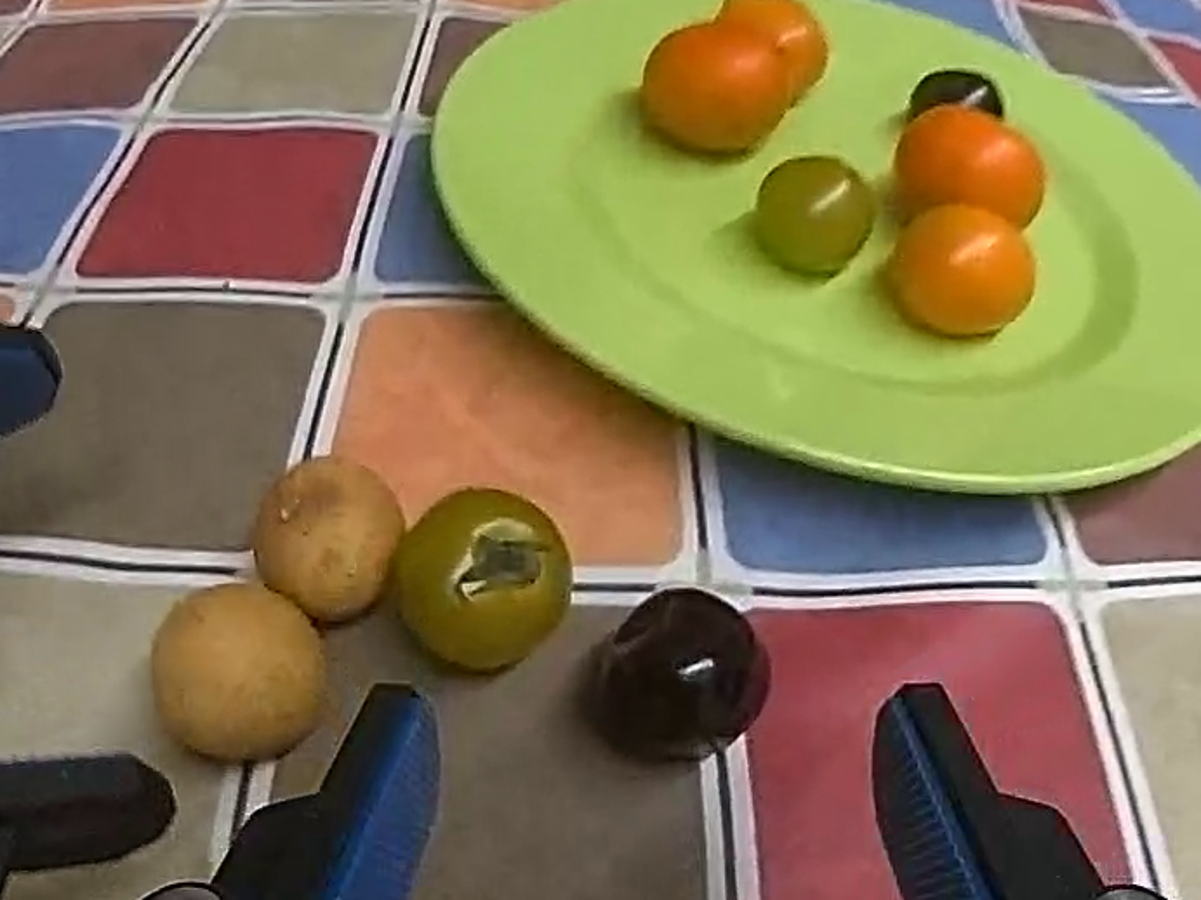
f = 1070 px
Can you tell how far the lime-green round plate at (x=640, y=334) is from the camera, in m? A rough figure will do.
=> 0.21
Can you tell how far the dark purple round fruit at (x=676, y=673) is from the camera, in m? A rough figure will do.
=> 0.15
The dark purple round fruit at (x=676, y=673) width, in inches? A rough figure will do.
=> 1
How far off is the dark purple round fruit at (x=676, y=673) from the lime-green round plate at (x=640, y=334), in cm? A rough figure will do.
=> 8
